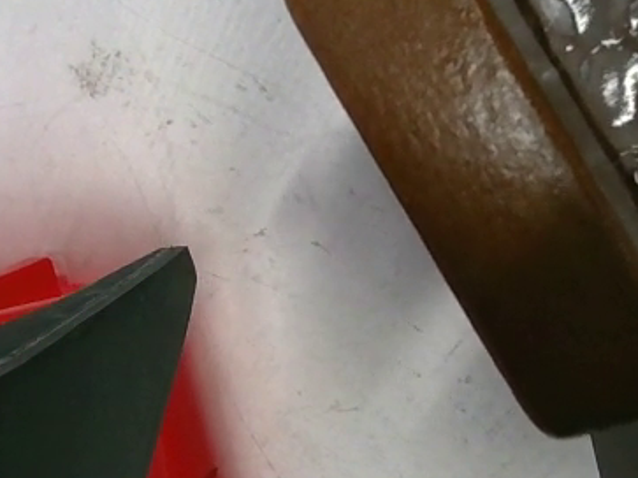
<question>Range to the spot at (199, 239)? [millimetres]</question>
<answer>199</answer>
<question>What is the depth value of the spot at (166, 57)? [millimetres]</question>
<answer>185</answer>
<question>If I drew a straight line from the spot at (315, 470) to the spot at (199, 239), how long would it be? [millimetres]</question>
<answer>74</answer>
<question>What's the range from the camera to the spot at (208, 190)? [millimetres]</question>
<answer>192</answer>
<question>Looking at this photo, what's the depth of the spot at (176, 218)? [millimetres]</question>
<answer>201</answer>
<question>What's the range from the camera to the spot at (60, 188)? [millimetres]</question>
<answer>221</answer>
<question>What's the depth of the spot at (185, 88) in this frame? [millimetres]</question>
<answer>184</answer>
